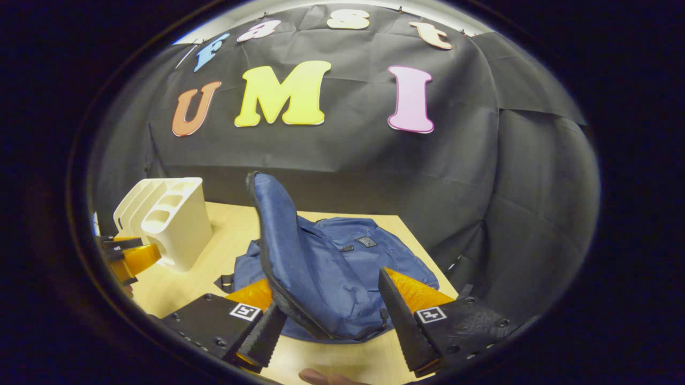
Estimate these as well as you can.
How far does the camera sit from the table at (230, 224)? Measure in mm. Digits only.
=> 497
Which of the bag at (374, 251) or the point at (455, 153) is the shorter distance from the camera?
=> bag at (374, 251)
Estimate depth: the point at (427, 139). Measure in mm. Digits only.
=> 503
Give me the range from the camera to the point at (255, 126). Measure in mm. Digits only.
=> 516
What depth would a depth sensor at the camera report for the point at (409, 305)? Measure in mm. Digits only.
=> 79
How distant is the bag at (374, 251) from the point at (213, 160)? Measure in mm. Digits only.
=> 698
Between the point at (427, 139) and the table at (230, 224), what's the distance? Measure in mm. Digits only.
=> 731
How far back from the lens is the point at (280, 145)? Measure in mm. Digits only.
=> 543
